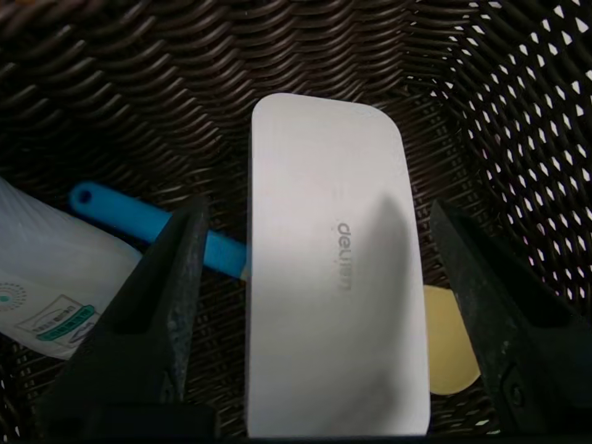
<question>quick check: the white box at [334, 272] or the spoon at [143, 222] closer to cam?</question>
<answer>Looks like the white box.</answer>
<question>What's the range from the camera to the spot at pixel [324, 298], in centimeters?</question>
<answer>Approximately 12.8 cm.</answer>
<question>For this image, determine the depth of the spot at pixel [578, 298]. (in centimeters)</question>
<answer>The camera is 15.8 cm from the spot at pixel [578, 298].</answer>
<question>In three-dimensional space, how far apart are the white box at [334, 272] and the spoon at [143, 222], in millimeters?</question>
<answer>Roughly 86 mm in a straight line.</answer>
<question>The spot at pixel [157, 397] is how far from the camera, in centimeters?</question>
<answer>That's 6.2 cm.</answer>
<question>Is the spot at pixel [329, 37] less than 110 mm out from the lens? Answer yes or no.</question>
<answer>no</answer>
